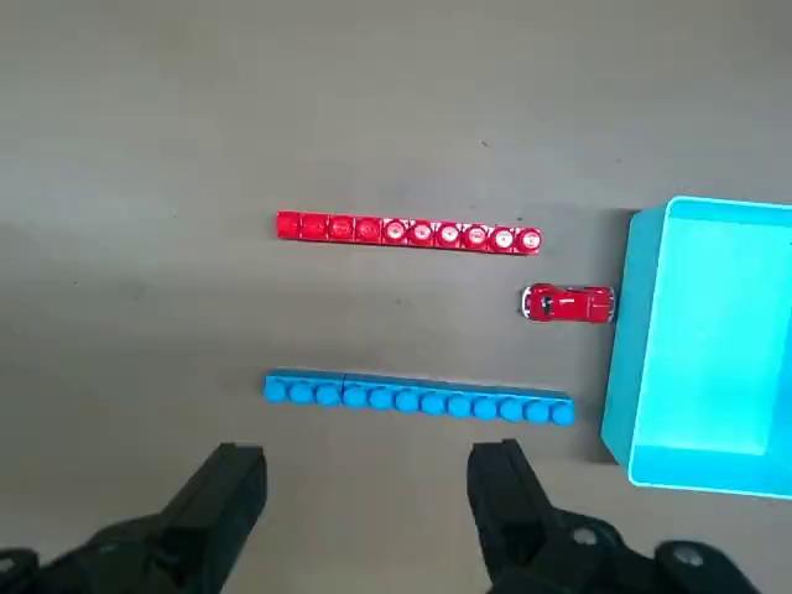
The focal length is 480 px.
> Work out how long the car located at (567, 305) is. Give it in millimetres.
Around 112 mm.
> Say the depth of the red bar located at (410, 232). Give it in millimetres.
Around 547 mm.
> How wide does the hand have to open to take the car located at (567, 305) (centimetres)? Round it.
Around 4 cm.
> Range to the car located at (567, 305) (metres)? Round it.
Around 0.59 m.
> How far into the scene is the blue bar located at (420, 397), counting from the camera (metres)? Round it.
Around 0.56 m.
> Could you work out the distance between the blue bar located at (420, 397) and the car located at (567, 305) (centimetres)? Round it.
Around 21 cm.
